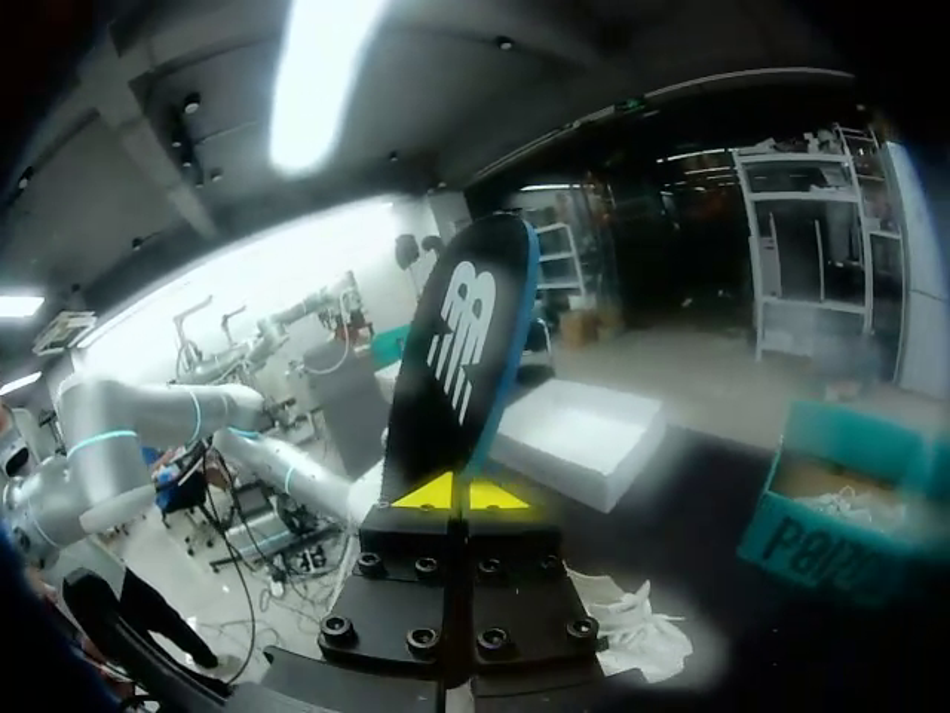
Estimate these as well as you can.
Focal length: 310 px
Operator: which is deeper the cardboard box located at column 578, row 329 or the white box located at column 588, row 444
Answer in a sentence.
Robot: Ranking the cardboard box located at column 578, row 329 and the white box located at column 588, row 444 by depth, the farther comes out as the cardboard box.
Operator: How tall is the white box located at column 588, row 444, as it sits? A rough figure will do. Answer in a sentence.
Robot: The white box located at column 588, row 444 rises 103 mm from the table.
